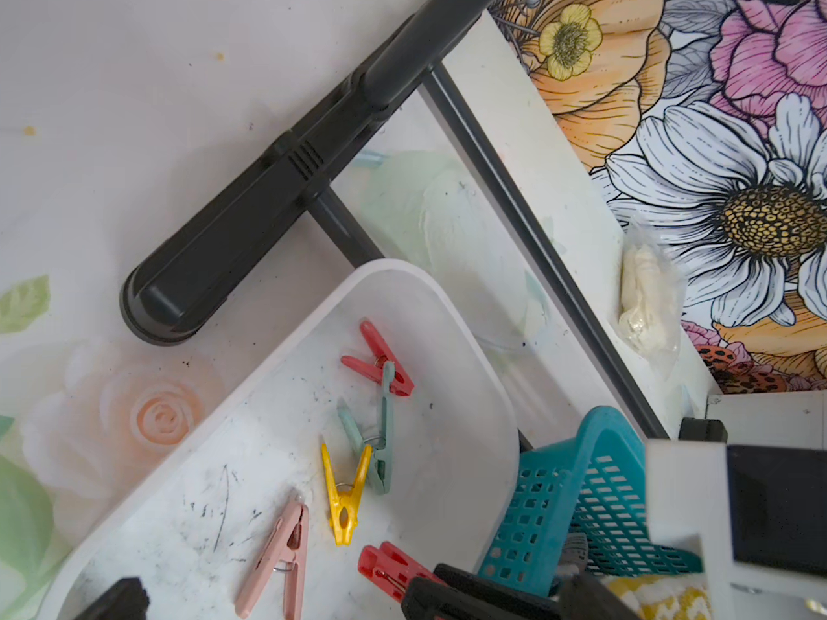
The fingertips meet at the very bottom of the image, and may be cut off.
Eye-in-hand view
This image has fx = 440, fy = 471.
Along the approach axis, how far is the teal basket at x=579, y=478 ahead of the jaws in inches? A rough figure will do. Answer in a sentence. I'd say 5 inches.
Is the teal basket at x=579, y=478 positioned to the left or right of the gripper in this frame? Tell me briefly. Right, that's it.
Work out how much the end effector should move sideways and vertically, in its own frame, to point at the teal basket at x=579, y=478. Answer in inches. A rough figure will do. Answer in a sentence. It's 5 inches right and 3 inches down.
